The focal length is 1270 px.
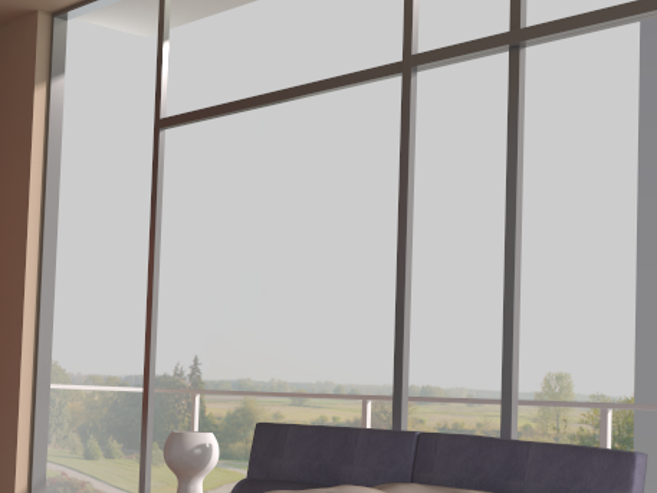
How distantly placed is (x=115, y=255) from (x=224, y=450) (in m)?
4.20

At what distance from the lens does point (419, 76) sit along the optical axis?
24671 millimetres

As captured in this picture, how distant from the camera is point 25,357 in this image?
6851 millimetres

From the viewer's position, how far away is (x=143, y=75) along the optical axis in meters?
24.2

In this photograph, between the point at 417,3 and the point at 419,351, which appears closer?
the point at 417,3

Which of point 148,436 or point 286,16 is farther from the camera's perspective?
point 286,16

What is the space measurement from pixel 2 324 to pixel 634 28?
2019 centimetres

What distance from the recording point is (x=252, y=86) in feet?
80.0

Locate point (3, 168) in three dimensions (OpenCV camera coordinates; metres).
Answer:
(-1.85, -0.44, 7.17)

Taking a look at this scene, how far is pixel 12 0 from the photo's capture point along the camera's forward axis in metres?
6.91

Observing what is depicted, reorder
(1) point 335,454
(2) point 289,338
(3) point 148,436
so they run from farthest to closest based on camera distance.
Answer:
1. (2) point 289,338
2. (3) point 148,436
3. (1) point 335,454

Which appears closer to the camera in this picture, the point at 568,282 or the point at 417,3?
the point at 417,3

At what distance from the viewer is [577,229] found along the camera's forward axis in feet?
80.6

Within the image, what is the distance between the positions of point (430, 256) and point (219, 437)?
5238 mm

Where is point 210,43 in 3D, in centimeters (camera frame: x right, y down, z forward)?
(-226, -386, 2442)

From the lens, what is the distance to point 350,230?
2421cm

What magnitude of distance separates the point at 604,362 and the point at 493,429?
95.8 inches

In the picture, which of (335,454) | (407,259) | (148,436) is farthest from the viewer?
(148,436)

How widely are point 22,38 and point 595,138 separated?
1891 centimetres

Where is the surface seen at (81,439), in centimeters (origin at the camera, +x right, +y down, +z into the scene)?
(-460, 358, 2334)

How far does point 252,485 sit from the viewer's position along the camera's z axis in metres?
4.61

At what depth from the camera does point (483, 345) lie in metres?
24.2

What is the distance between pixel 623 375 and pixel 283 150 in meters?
7.66
